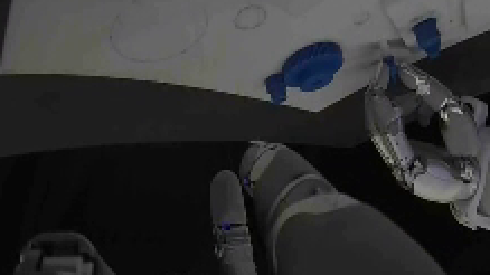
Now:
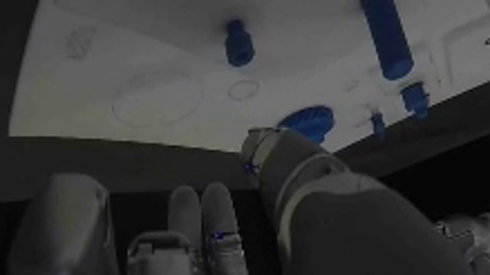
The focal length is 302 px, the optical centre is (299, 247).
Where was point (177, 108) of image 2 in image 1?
[181, 38]
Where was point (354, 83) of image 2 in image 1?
[365, 17]
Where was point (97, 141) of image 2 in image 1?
[95, 80]
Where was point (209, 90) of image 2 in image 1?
[214, 17]
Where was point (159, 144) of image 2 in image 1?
[161, 82]
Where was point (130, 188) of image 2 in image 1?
[130, 137]
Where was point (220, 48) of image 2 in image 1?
out of view
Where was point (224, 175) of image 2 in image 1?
[228, 122]
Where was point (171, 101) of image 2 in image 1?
[174, 30]
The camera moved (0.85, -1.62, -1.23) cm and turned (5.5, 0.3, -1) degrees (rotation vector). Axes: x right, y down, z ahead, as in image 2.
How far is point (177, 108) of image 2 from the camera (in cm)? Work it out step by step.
Same point in image 1: (181, 38)
Lens distortion: too large to triangulate
Depth ≈ 19.5 cm
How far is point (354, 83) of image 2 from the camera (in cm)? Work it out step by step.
Same point in image 1: (365, 17)
Lens distortion: too large to triangulate
Depth ≈ 24.8 cm
